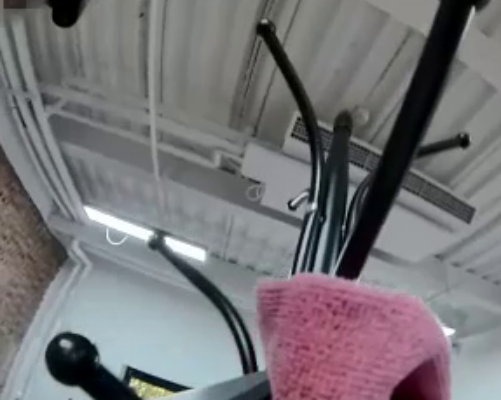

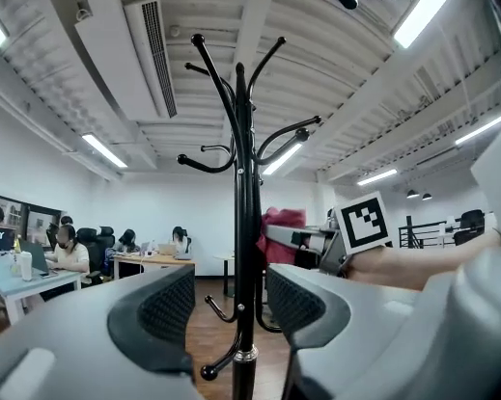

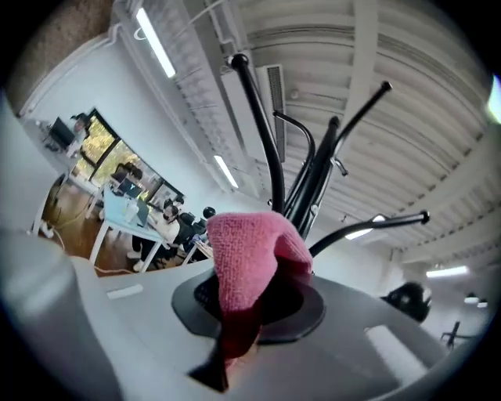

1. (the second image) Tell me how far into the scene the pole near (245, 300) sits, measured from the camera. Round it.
The camera is 0.2m from the pole near (245, 300).
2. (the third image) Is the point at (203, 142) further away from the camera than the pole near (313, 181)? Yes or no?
yes
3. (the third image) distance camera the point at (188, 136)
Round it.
About 2.3m from the camera.
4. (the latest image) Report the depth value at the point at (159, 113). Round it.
About 2.0m from the camera.
